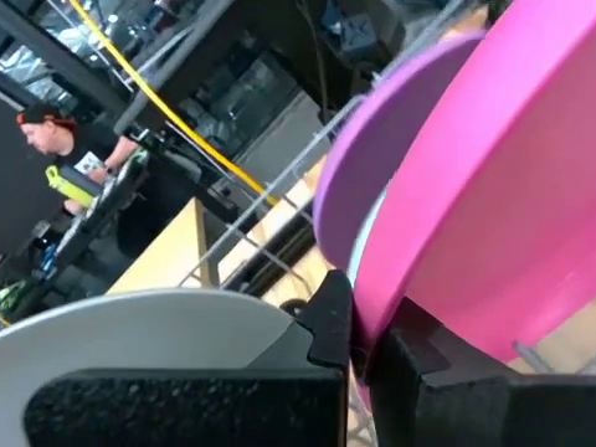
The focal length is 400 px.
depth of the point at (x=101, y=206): 1595 millimetres
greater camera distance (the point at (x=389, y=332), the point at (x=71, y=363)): the point at (x=71, y=363)
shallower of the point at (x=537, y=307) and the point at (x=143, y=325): the point at (x=537, y=307)
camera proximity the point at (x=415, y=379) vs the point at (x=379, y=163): the point at (x=415, y=379)
